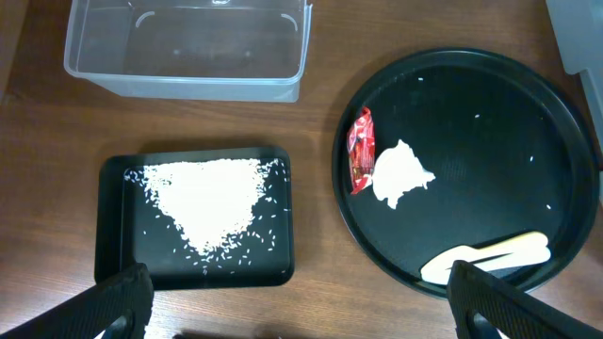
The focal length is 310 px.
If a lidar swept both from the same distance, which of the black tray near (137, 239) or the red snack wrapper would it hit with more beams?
The black tray

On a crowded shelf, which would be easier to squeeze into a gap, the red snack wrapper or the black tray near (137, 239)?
The red snack wrapper

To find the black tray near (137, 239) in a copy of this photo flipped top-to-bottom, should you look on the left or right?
Left

